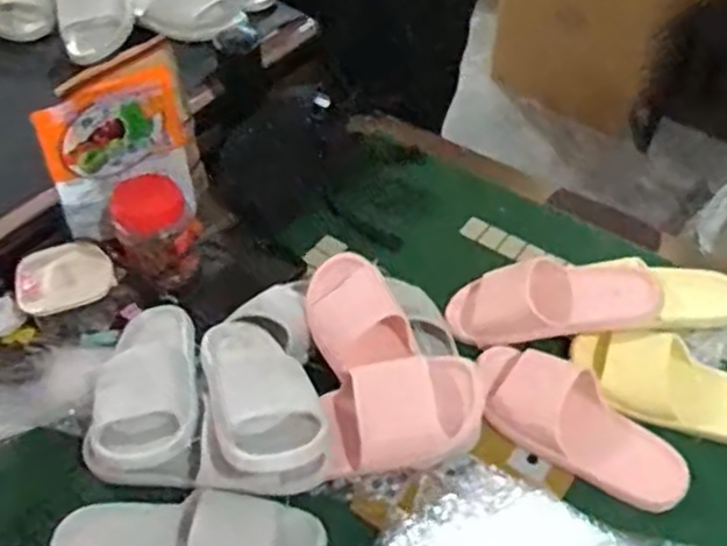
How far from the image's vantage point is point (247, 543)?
756 millimetres

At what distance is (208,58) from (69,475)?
58.9cm

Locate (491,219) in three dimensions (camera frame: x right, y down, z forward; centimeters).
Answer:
(18.1, -7.6, 109.1)

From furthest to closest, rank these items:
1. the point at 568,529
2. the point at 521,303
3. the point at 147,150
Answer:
the point at 147,150, the point at 521,303, the point at 568,529

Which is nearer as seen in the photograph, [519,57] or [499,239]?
[499,239]

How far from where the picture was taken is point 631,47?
2.17 metres

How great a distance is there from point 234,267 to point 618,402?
51.3 cm

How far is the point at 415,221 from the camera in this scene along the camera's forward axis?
42.90 inches

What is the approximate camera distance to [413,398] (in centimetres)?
79.8

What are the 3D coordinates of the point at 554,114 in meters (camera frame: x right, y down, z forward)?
(0.585, -0.484, 2.356)

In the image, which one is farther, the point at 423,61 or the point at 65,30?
the point at 423,61

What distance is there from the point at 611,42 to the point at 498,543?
5.926ft

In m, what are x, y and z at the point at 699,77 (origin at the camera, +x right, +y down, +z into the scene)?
(0.927, -0.539, 2.102)

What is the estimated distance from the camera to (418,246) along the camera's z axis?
41.84 inches

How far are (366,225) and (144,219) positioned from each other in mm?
296

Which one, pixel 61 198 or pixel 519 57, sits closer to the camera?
pixel 61 198

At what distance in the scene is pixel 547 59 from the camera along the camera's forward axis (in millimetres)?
2290

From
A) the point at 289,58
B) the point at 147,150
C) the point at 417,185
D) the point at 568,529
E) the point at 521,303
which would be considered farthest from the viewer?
the point at 289,58

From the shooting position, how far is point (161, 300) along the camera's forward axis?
97.0cm

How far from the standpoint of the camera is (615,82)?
224.1 centimetres

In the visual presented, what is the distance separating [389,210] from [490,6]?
1.42 m

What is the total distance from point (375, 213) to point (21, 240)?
17.65 inches

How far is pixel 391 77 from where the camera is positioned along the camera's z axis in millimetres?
1366
